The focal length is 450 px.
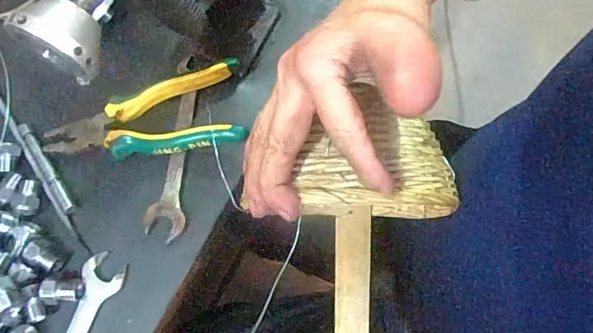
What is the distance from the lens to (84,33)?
26.7 cm

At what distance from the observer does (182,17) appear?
1.408 ft

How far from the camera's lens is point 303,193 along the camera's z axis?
0.26 metres

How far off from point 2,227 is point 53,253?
5.3 cm

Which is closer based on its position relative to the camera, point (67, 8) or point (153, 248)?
point (67, 8)

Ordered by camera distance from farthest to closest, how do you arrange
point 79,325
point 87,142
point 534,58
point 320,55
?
point 534,58, point 87,142, point 79,325, point 320,55

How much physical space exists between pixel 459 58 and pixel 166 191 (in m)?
1.05

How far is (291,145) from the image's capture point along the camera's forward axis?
0.25 m

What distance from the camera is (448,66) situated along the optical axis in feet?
4.07

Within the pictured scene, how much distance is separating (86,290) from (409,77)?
12.65 inches

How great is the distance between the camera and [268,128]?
25.4cm

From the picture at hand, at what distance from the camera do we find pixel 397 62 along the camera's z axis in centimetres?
21.9

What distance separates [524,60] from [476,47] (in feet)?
0.44

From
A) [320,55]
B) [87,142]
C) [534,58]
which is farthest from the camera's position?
[534,58]

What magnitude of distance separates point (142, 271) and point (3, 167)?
16.9 cm

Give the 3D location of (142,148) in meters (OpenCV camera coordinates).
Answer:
(-0.140, -0.017, 0.409)

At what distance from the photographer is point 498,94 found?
125.3 cm

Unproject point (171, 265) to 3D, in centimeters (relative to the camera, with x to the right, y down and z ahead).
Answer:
(-10.8, 8.6, 39.0)

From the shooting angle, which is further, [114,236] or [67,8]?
[114,236]

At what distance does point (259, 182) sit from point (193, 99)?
0.20 m

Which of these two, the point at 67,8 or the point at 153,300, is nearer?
the point at 67,8

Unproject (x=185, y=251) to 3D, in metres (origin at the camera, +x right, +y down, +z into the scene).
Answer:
(-0.096, 0.074, 0.394)

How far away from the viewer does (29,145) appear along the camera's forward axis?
0.43 meters
